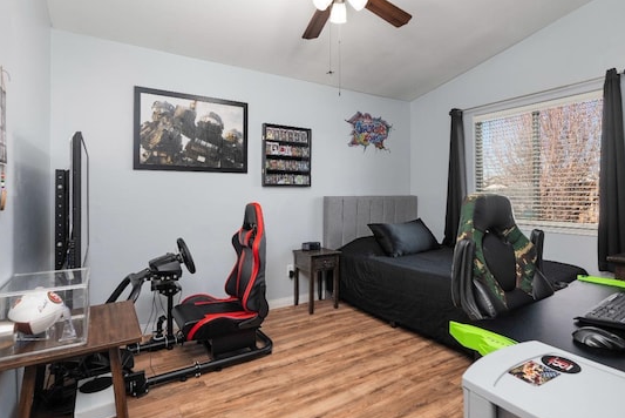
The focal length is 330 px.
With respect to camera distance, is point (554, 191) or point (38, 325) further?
point (554, 191)

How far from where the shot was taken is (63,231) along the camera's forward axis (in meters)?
1.71

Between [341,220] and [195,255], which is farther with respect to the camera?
[341,220]

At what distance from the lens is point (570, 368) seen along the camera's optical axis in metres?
0.81

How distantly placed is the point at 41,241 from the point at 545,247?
4.32 metres

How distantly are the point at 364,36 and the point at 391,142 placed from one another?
5.61 ft

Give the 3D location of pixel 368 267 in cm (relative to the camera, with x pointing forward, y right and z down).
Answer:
(337, 57, 58)

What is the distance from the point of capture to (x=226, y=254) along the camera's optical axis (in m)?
3.25

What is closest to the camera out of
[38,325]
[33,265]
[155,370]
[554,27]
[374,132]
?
[38,325]

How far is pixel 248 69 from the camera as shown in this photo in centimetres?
329

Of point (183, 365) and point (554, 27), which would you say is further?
point (554, 27)

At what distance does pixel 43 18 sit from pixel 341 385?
3158mm

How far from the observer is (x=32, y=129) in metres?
1.99

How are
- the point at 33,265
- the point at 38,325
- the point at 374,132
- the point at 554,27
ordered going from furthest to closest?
the point at 374,132
the point at 554,27
the point at 33,265
the point at 38,325

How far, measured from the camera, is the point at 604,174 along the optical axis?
9.12 feet

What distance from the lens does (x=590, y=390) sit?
73cm

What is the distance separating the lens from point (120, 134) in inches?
108

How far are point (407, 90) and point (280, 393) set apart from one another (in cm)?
366

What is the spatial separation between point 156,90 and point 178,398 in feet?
7.73

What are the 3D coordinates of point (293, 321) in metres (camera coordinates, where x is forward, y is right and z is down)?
(3.24, -0.18, 1.06)

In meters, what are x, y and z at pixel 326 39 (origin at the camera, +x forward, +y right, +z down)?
(2.95, 0.13, -1.55)

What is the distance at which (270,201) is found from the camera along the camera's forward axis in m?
3.49

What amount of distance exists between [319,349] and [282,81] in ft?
8.64
